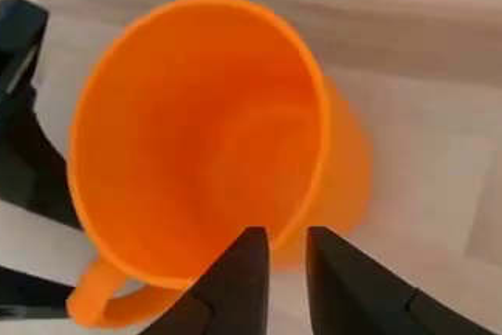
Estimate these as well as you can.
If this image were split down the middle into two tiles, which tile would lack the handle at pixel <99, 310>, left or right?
right
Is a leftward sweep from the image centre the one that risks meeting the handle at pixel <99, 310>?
yes
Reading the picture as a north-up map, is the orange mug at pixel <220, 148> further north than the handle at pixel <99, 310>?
yes
